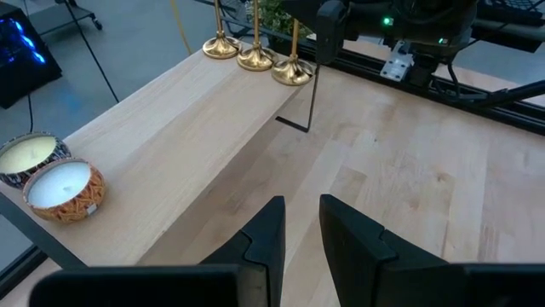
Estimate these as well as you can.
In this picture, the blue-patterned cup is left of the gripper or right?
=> left
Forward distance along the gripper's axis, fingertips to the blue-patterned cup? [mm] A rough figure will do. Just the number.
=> 170
